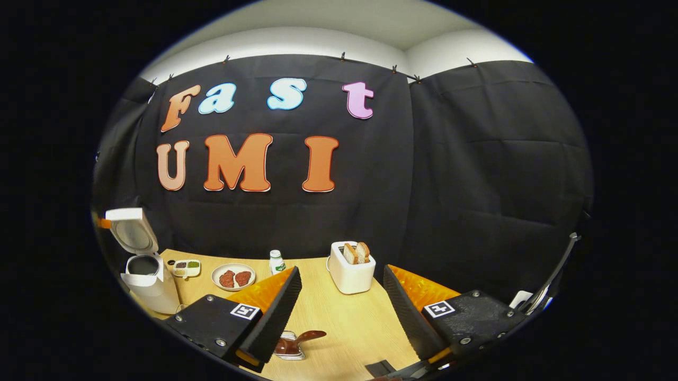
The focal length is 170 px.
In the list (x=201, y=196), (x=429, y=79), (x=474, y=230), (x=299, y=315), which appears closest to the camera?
(x=299, y=315)

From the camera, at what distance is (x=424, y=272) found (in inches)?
30.56

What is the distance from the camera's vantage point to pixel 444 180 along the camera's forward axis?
0.740 meters

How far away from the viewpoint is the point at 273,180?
745 mm

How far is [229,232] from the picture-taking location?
722mm

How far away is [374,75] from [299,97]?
52.9cm

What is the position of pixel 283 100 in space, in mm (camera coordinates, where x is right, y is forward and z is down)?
(-282, 681, -522)

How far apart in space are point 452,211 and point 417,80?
39.20 inches

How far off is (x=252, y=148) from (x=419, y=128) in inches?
36.71

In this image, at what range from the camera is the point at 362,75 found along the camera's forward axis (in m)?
0.776

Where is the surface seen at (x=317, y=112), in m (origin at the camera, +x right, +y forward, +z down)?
(-0.116, 0.752, -0.460)

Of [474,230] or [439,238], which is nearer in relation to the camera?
[474,230]

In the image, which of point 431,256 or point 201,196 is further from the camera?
point 431,256

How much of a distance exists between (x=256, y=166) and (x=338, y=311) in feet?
2.469

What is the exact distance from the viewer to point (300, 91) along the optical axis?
69.7 cm

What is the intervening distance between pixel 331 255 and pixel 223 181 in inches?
25.02

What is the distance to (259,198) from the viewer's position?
0.743 meters

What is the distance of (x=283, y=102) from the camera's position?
2.244 feet

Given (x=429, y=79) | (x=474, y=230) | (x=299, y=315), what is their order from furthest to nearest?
(x=429, y=79), (x=474, y=230), (x=299, y=315)

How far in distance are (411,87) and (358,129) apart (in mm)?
613

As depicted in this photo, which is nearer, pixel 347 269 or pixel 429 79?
pixel 347 269

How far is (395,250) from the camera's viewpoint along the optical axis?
100.9cm

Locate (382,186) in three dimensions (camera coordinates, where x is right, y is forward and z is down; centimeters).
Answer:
(22.9, 90.7, -4.8)
